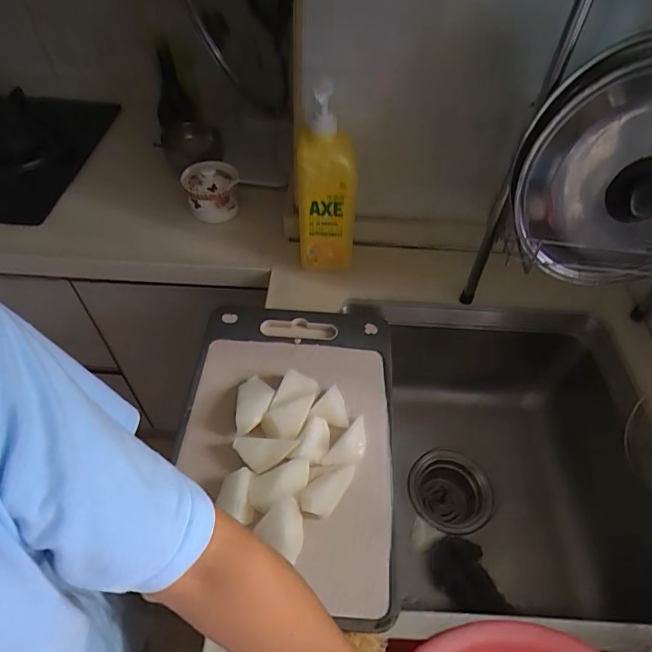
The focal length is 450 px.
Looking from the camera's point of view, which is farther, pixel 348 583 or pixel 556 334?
pixel 556 334

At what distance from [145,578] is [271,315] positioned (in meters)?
0.43

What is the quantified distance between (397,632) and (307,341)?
35.8cm

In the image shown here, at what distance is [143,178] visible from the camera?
2.789 ft

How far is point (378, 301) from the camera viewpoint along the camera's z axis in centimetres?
70.8

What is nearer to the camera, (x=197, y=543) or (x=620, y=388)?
(x=197, y=543)

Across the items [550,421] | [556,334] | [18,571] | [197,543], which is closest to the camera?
[18,571]

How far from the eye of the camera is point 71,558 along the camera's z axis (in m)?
0.23

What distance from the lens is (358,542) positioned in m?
0.47

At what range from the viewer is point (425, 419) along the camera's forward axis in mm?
852

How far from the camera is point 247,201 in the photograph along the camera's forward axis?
833 mm

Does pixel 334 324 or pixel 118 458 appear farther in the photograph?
pixel 334 324

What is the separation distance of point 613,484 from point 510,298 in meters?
0.40

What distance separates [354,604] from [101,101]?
1.04 meters

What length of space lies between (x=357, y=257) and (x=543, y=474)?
54.1 cm

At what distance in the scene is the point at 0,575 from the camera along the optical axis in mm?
200

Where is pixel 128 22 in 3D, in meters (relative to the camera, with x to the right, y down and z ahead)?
(-0.348, -0.536, 0.791)

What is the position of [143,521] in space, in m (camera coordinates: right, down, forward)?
(-0.101, 0.109, 0.248)

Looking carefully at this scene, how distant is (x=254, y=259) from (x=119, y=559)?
0.55 meters

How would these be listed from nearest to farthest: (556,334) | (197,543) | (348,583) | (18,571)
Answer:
1. (18,571)
2. (197,543)
3. (348,583)
4. (556,334)

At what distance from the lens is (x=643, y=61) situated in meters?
0.43

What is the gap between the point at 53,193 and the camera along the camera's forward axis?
0.88 m

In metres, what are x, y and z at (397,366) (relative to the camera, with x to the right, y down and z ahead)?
(0.125, 0.071, 0.789)
